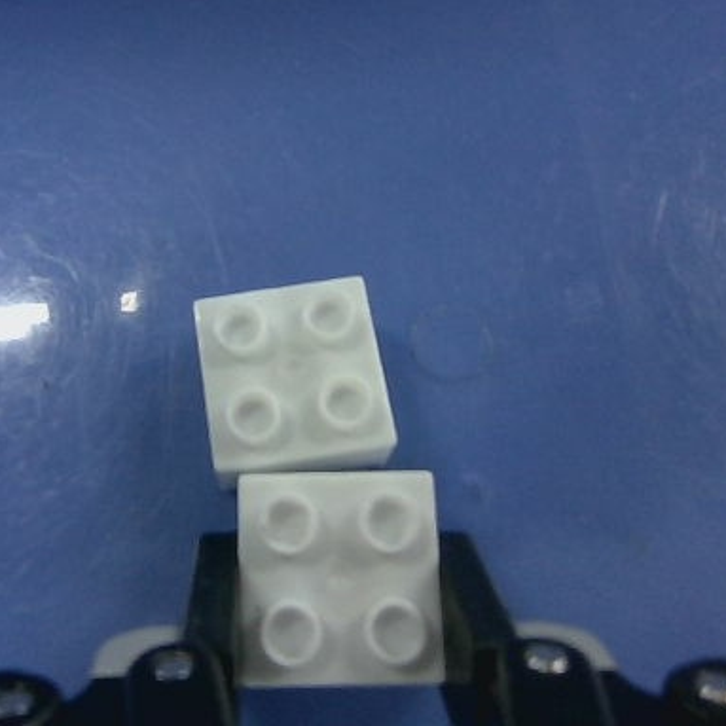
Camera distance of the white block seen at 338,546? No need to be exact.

around 14cm

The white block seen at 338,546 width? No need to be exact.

around 3cm

